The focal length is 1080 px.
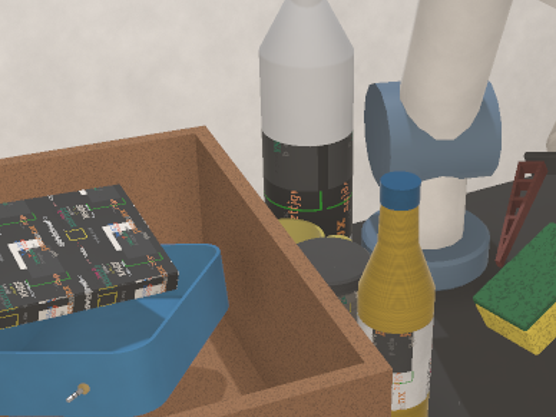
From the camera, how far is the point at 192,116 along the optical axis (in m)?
1.411

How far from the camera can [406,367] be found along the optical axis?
0.836 meters

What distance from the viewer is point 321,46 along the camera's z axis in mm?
977

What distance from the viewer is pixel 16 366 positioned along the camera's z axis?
2.578 ft

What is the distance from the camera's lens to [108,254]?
88.9 centimetres

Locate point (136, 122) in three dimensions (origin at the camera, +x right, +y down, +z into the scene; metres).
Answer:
(-0.173, -0.106, 1.381)

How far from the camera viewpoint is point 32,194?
38.51 inches

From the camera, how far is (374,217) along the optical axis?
3.730 feet

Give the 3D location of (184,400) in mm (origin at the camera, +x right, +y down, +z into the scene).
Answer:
(-79, 164, 935)

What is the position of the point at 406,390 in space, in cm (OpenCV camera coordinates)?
(10.1, 14.4, 84.7)

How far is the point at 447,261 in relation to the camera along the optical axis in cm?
105.8

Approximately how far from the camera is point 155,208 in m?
1.027
